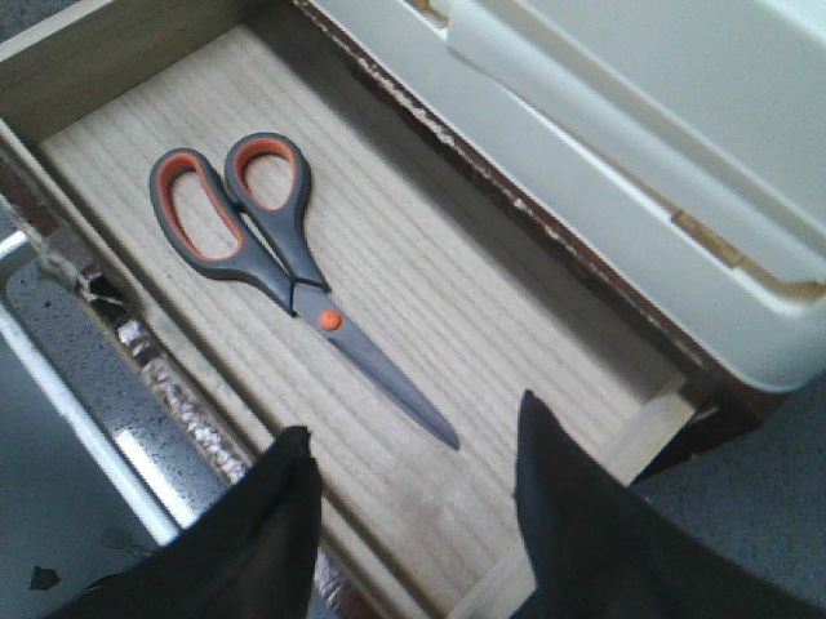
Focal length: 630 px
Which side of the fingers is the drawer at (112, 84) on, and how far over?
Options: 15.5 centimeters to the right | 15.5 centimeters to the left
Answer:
15.5 centimeters to the left
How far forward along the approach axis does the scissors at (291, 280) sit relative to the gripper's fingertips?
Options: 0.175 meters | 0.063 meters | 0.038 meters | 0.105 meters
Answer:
0.175 meters
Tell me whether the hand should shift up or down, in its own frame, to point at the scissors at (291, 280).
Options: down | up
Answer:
down
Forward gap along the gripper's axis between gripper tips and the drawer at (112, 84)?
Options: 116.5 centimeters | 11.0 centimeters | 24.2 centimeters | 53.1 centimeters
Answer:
24.2 centimeters
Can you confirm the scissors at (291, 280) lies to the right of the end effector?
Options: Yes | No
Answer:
No
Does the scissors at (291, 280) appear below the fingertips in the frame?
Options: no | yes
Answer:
no
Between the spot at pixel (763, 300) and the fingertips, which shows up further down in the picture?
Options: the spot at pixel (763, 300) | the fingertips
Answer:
the fingertips
